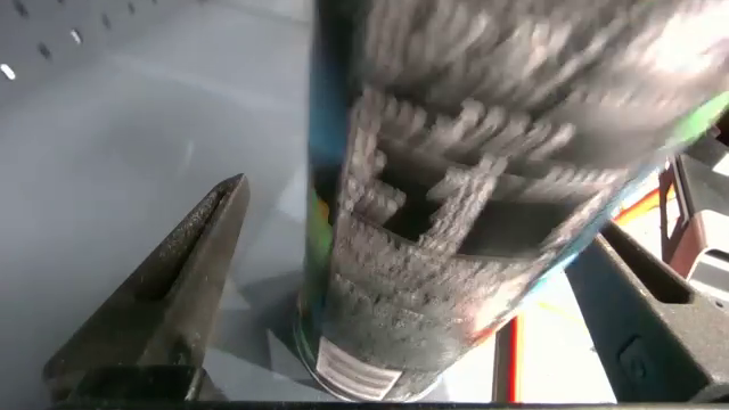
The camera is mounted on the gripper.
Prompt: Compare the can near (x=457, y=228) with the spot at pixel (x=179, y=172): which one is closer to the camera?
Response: the can near (x=457, y=228)

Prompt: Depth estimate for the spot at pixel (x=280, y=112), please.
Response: 25.4 centimetres

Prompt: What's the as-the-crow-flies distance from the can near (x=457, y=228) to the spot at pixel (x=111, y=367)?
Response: 6.4 centimetres

